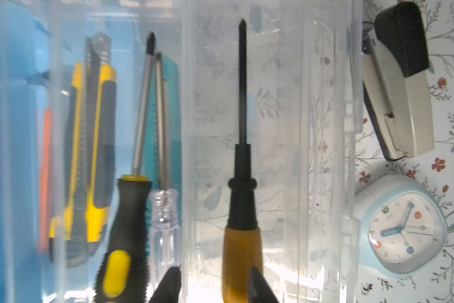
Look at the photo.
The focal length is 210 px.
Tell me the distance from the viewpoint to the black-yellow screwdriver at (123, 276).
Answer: Around 10.3 centimeters.
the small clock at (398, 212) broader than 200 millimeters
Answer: No.
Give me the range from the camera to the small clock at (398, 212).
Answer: Around 23.5 centimeters.
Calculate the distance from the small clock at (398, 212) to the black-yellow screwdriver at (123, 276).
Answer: Around 28.2 centimeters.
